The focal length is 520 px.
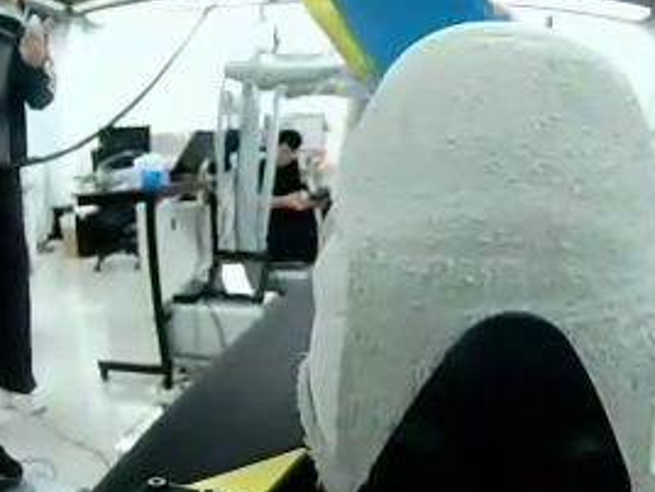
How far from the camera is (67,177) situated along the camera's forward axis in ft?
16.696

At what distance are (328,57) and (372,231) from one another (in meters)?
1.932

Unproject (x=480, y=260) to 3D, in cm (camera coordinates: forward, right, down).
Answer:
(7.5, 2.3, 0.2)

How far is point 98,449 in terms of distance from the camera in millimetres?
1509

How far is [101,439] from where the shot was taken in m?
1.571

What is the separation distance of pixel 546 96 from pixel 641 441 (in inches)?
2.36

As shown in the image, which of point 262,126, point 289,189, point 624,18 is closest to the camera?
point 262,126

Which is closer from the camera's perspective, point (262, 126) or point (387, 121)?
point (387, 121)

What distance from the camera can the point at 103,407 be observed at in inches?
70.41

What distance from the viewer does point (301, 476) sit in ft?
0.340

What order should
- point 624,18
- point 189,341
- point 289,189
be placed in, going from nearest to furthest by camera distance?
point 189,341, point 289,189, point 624,18

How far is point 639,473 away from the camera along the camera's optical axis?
6.8 cm

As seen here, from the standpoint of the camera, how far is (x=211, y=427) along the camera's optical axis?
0.193 metres

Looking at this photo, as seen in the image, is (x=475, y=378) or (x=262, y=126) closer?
(x=475, y=378)

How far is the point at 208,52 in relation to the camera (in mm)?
5008

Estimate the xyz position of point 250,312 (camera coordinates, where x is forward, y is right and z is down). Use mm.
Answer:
(1894, -290, 235)

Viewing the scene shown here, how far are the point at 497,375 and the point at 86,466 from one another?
1695 mm

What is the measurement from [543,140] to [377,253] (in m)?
0.032

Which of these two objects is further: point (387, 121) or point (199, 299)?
point (199, 299)

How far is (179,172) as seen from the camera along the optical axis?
7.542 feet

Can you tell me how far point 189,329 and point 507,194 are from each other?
1988 millimetres

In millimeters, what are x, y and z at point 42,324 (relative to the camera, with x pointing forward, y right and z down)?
(2779, -1767, 415)

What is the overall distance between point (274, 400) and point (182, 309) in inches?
71.35
